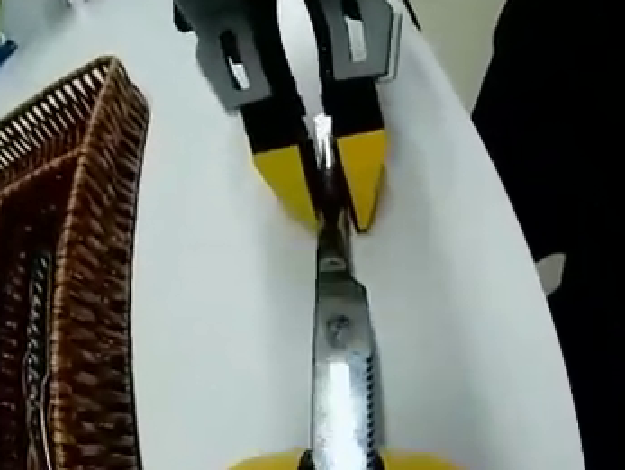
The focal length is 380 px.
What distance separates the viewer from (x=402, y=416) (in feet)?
0.45

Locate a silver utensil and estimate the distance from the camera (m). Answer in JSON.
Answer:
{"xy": [343, 388], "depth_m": 0.119}

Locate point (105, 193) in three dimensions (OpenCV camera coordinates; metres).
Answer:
(-0.110, -0.025, 0.181)

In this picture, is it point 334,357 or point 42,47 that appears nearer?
point 334,357

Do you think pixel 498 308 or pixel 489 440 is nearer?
pixel 489 440

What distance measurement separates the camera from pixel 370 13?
130 mm

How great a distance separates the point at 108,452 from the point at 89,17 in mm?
576

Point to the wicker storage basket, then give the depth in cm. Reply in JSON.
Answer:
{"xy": [101, 298], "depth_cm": 16.0}

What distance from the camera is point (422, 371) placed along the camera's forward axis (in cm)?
14.4

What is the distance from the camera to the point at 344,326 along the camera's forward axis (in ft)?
0.43

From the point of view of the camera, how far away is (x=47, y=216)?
0.21m

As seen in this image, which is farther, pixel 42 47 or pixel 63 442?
pixel 42 47

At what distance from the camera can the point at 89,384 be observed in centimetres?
13.1

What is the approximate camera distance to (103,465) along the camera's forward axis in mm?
120

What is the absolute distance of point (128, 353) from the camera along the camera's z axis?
0.553ft

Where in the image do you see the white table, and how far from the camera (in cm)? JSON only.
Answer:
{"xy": [218, 298], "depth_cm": 17.5}

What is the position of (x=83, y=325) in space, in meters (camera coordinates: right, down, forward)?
(-0.100, 0.036, 0.141)

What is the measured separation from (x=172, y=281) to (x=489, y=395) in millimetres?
158

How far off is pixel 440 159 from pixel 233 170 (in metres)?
0.11
